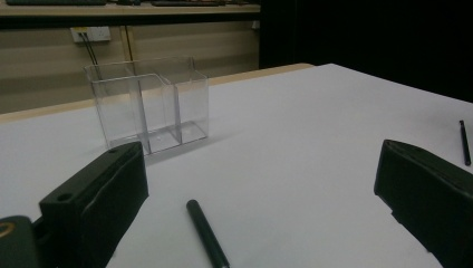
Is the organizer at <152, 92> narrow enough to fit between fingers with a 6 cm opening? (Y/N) N
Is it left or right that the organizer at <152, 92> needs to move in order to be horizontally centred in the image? right
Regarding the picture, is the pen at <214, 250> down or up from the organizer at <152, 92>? down
